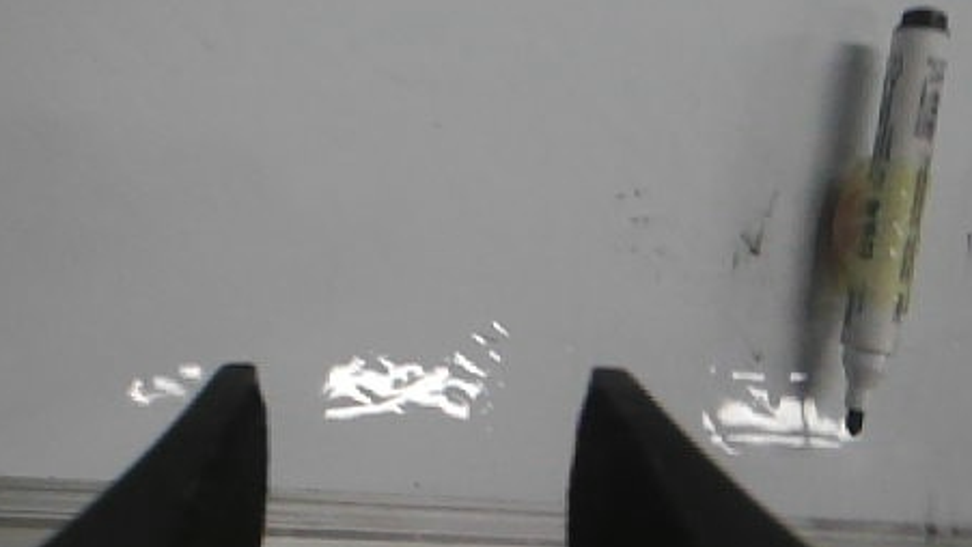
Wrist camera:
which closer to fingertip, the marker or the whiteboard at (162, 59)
the whiteboard
